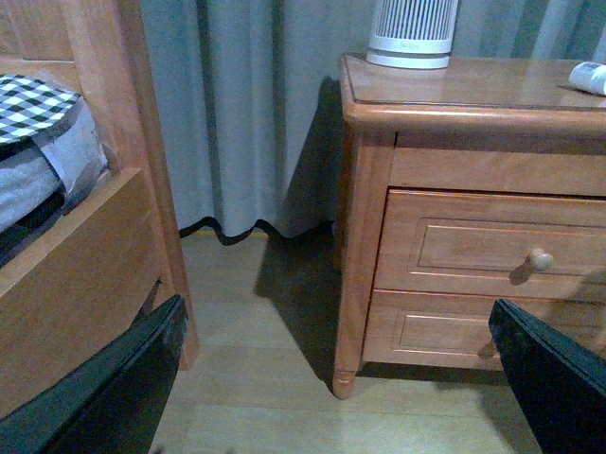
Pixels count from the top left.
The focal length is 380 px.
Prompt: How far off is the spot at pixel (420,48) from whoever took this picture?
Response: 54.8 cm

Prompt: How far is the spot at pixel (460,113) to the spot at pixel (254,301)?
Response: 59.9 cm

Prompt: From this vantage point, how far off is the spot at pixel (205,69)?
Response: 82.0 cm

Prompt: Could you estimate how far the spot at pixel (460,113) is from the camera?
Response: 35.8 cm

